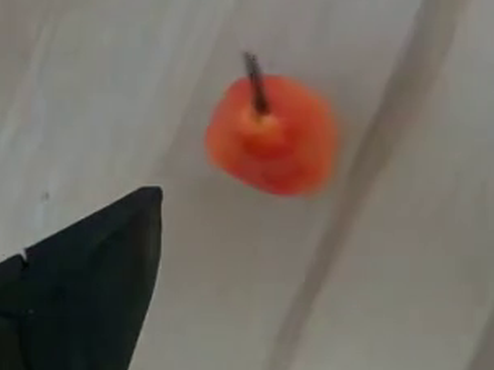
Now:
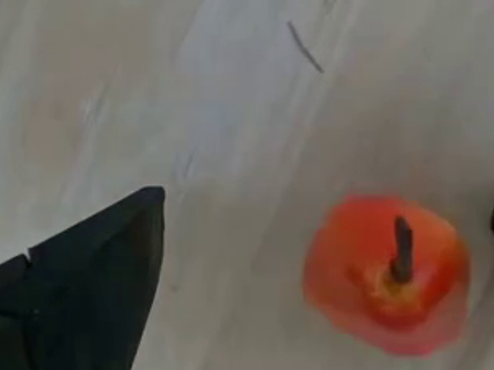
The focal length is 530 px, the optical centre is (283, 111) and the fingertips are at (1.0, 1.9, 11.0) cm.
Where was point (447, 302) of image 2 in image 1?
[307, 141]
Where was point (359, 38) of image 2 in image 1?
out of view
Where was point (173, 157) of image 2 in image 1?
[106, 68]
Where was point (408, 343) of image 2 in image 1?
[281, 174]
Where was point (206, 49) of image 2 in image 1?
out of view
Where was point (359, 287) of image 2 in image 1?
[238, 134]
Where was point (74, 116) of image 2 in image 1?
[22, 37]
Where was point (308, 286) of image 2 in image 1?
[208, 147]
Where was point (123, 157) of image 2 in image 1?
[64, 69]
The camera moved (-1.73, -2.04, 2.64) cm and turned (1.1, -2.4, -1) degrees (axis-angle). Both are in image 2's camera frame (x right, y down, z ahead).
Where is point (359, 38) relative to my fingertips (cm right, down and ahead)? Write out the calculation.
Match in image 1: out of view, so can't triangulate
Depth by eye ≈ 11.3 cm
Right of the camera = (x − centre x) × depth / focal length = (359 − 283) × 11.3 / 530 = 1.6 cm
Down from the camera = (y − centre y) × depth / focal length = (38 − 111) × 11.3 / 530 = -1.6 cm
Offset = (right, down, depth) − fingertips = (1.6, -1.6, 11.3) − (1.0, 1.9, 11.0) = (0.6, -3.5, 0.3) cm
If I closed now, would that point be between the fingertips? no
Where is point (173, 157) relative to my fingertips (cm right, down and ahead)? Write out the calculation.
Match in image 1: (106, 68)
Lens distortion: small
Corrected for the turn = (106, 68) rotated by (-1.1, 2.4, 1) degrees = (131, 76)
Disparity in y = 76 − 157 = -81 px
Pixels from centre = 76 − 111 = -35 px
Depth = (focal length × move down − pixels from centre × move ahead) / disparity = (530 × (-2.04) − (-35) × 2.64) / (-81) = (-1081.2 − (-92.4)) / (-81) = -988.8 / (-81) = 12.2 cm
Right of the camera = (x − centre x) × depth / focal length = (173 − 283) × 12.2 / 530 = -2.5 cm
Down from the camera = (y − centre y) × depth / focal length = (157 − 111) × 12.2 / 530 = 1.1 cm
Offset = (right, down, depth) − fingertips = (-2.5, 1.1, 12.2) − (1.0, 1.9, 11.0) = (-3.5, -0.8, 1.2) cm
If I closed now, would that point be between the fingertips? maybe
